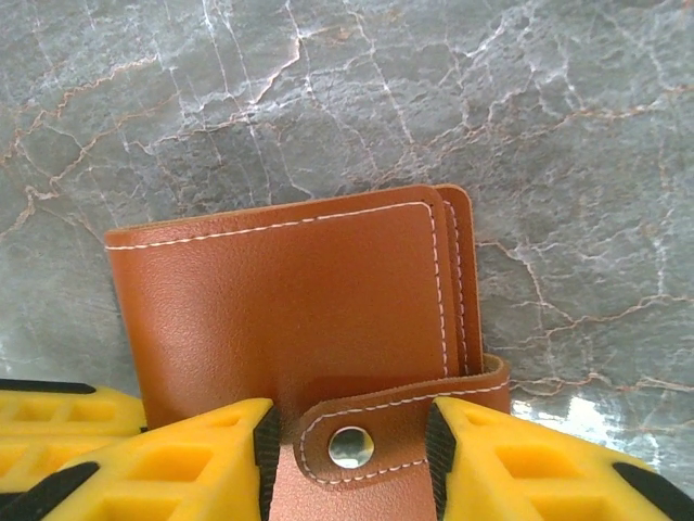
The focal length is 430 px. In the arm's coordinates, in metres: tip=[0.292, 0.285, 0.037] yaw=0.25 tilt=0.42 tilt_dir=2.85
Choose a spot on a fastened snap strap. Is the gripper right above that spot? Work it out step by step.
Fastened snap strap: at (352, 447)
Going straight down, the gripper lands at: (353, 416)
Gap right in the image ≈ 0.002 m
Gap up in the image ≈ -0.005 m
Image right, in the arm's axes = (cos(yaw), sin(yaw)) = (cos(0.25), sin(0.25)) = (0.969, 0.247)
Image up, in the arm's axes = (-sin(yaw), cos(yaw)) = (-0.247, 0.969)
Move = gap right × image right + gap up × image up = 0.002 × (0.969, 0.247) + (-0.005) × (-0.247, 0.969) = (0.003, -0.004) m
New position = tip + move = (0.292, 0.285) + (0.003, -0.004) = (0.295, 0.281) m
Length of the move = √(0.003² + (-0.004)²) = 0.005 m
Lined up (within 0.02 m)? 0.005 < 0.02, so yes
